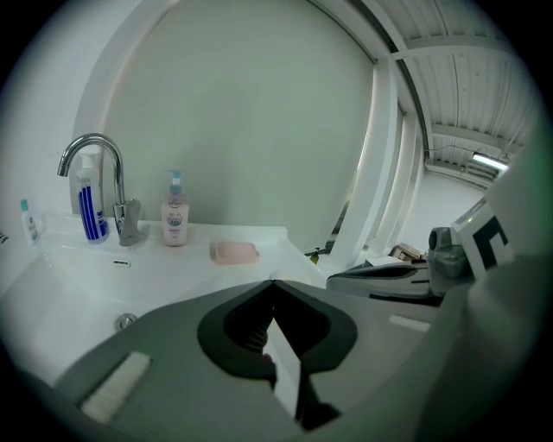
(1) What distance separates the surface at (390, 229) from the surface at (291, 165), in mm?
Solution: 1805 millimeters
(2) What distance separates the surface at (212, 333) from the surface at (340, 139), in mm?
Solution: 1063 millimeters
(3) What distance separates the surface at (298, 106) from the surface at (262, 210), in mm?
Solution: 589 millimeters
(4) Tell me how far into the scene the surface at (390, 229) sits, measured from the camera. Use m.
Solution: 1.474 meters
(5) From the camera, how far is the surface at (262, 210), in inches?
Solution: 26.6 inches
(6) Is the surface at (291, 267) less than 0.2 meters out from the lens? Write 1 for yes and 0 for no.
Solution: 0
